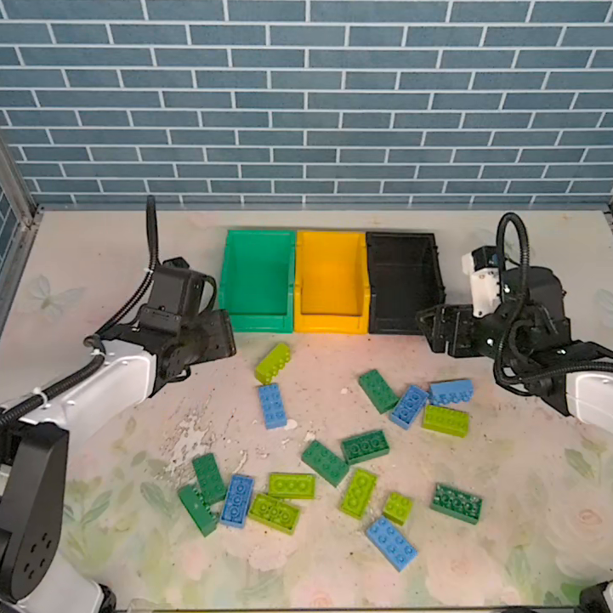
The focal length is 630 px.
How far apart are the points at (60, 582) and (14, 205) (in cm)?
85.4
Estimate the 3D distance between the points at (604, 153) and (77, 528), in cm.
109.4
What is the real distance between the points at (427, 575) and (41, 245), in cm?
87.2
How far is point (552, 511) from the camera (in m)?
0.87
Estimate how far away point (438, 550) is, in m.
0.83
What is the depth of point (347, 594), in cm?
80.2
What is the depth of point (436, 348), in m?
0.84
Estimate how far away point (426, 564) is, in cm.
82.3
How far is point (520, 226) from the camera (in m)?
0.70
